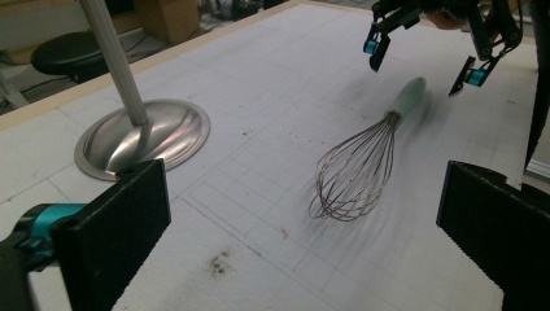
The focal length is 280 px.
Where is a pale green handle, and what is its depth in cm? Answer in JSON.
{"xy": [409, 97], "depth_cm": 34.4}
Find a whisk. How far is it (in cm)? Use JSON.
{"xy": [354, 166], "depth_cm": 28.3}
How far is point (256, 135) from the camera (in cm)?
32.4
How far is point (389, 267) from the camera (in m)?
0.20
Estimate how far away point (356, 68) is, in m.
0.45
